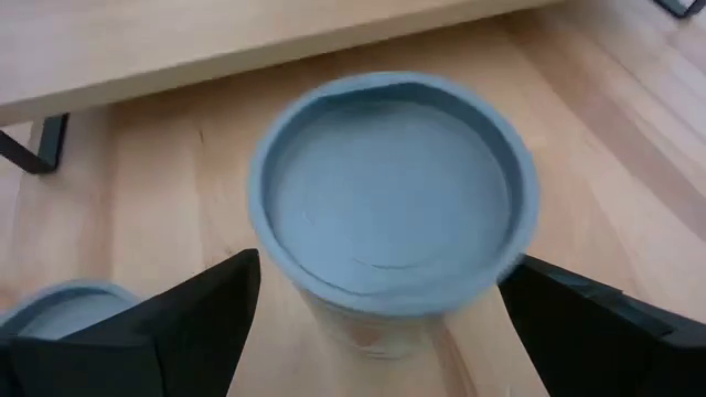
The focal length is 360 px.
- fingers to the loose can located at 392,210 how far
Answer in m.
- 0.029 metres
